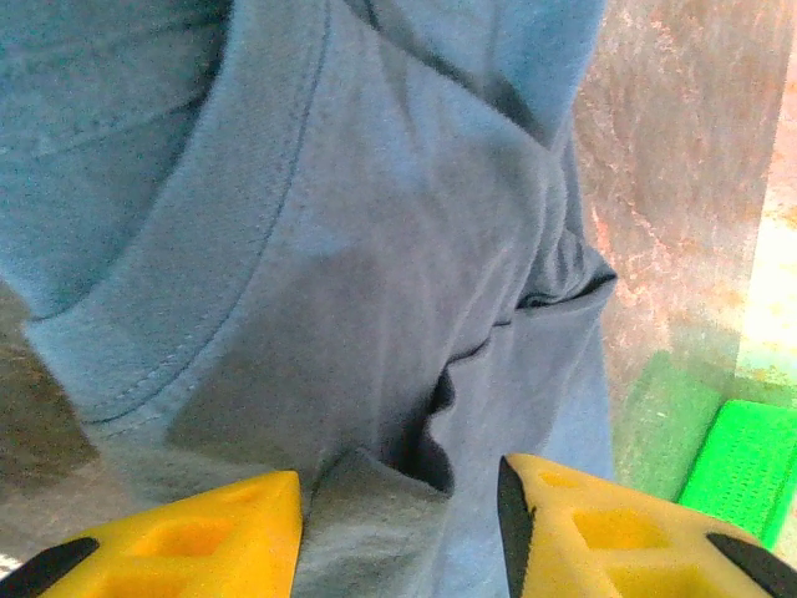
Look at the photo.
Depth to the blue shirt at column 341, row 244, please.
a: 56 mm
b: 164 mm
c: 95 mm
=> c
